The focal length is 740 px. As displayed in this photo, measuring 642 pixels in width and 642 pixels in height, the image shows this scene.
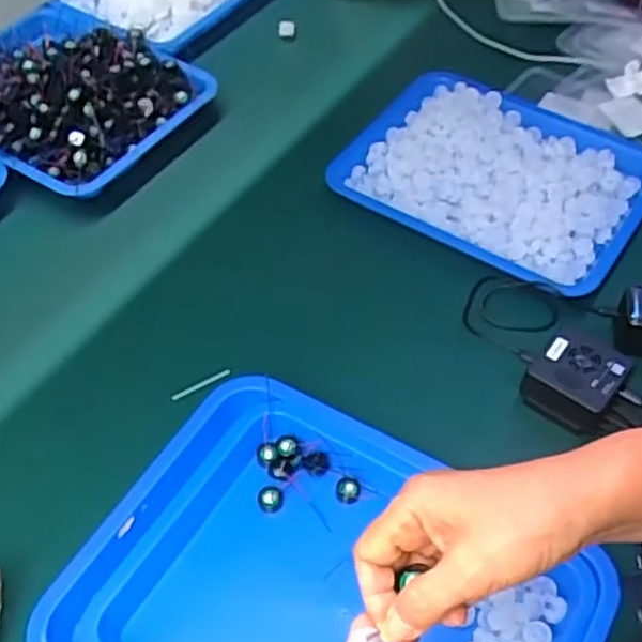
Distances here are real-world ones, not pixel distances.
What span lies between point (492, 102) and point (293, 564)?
1.907 feet

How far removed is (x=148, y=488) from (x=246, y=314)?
0.254 m

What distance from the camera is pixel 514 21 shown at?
3.144ft

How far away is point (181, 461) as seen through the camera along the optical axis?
24.93 inches

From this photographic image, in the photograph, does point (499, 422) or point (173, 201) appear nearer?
point (499, 422)

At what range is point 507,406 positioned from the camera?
723mm

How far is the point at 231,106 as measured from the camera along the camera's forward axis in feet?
3.128

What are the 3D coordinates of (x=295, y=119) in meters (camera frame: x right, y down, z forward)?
(-0.031, -0.258, 0.981)

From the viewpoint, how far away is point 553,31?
3.177 ft

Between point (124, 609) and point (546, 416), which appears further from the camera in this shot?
point (546, 416)

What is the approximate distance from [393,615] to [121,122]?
69.5 cm

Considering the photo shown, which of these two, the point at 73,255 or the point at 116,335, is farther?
the point at 73,255

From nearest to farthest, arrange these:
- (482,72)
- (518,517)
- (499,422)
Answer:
(518,517), (499,422), (482,72)

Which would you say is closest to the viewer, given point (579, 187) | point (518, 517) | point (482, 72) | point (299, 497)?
point (518, 517)

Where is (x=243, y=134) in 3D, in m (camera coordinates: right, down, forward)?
(-0.096, -0.232, 0.954)

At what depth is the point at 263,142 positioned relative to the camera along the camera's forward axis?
37.97 inches

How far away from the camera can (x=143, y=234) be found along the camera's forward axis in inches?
35.37

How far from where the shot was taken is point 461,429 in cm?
74.5

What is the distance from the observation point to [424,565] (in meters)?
0.366

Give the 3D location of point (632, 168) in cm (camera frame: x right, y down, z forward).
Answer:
(36.0, -17.4, 85.0)

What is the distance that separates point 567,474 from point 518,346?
1.296 ft

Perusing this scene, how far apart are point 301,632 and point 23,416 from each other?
1.172ft

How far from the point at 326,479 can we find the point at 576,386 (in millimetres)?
237
